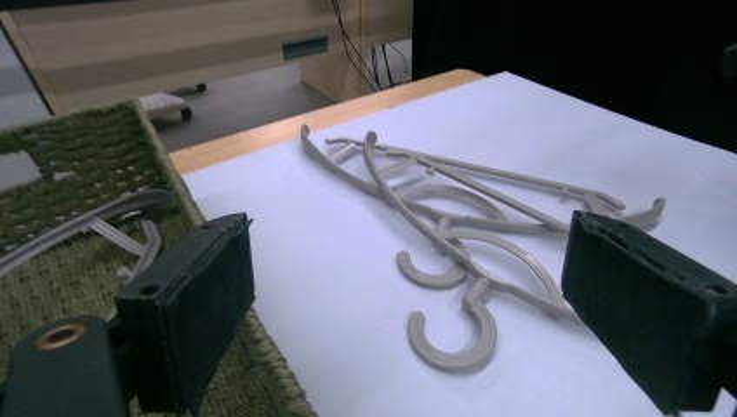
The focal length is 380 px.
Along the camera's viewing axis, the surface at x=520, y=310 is 30 cm out.
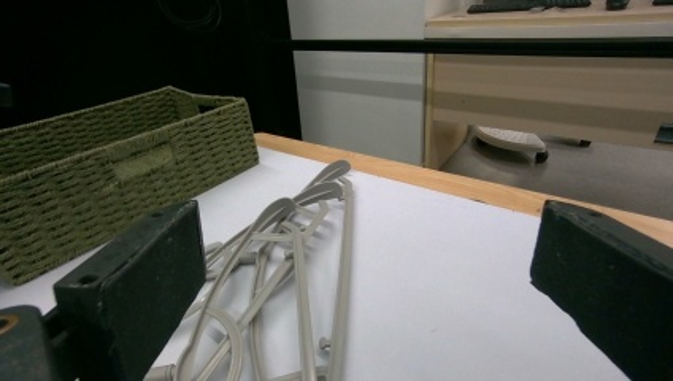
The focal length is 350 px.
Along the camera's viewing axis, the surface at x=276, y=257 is 40 cm out.
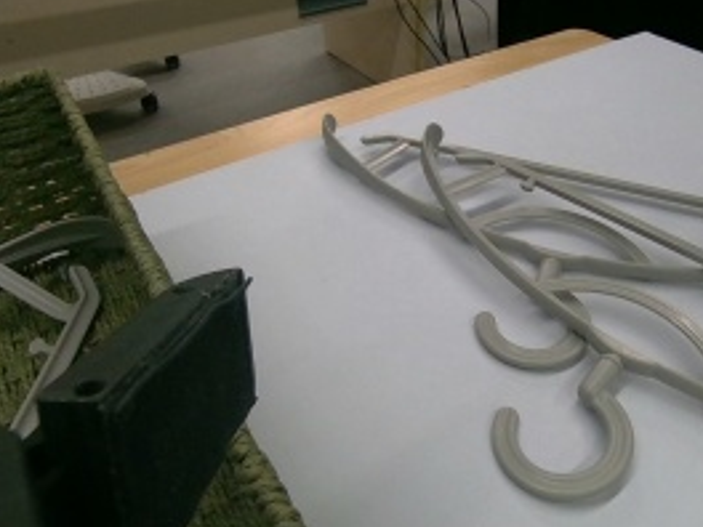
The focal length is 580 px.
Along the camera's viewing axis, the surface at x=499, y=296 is 34 cm out.
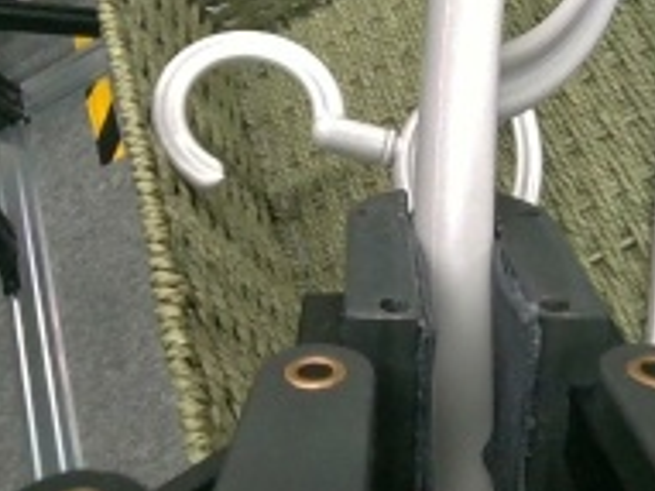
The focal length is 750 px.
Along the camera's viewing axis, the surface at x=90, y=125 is 121 cm out.
